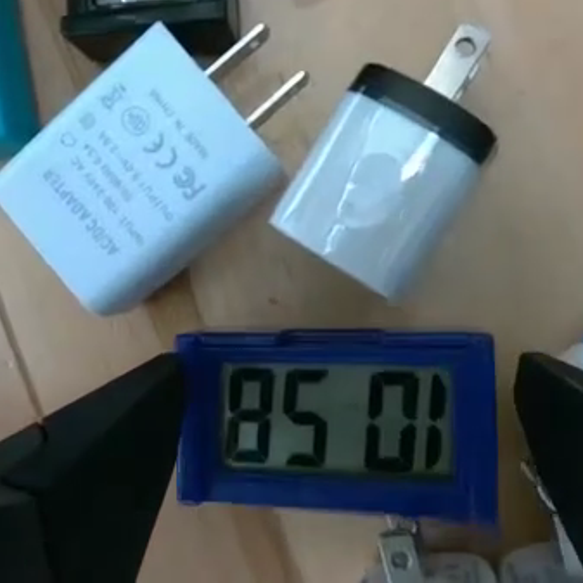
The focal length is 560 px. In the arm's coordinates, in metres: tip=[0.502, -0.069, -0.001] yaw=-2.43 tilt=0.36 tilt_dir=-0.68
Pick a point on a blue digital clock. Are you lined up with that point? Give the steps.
Blue digital clock: at (334, 426)
Spot straight below the gripper: (357, 374)
Offset right in the picture: about -0.004 m
Offset up in the picture: about -0.008 m
Picture right, in the arm's axes = (cos(yaw), sin(yaw)) = (cos(-2.43), sin(-2.43)) = (-0.757, -0.653)
Picture up, in the arm's axes = (-sin(yaw), cos(yaw)) = (0.653, -0.757)
Move = offset right * picture right + offset up * picture up = -0.004 * (-0.757, -0.653) + (-0.008) * (0.653, -0.757) = (-0.002, 0.009) m
Goal = tip + move = (0.502, -0.069) + (-0.002, 0.009) = (0.500, -0.060) m
Distance to move = sqrt((-0.002)^2 + 0.009^2) = 0.009 m
Lined up (within 0.02 m)? 0.009 < 0.02, so yes
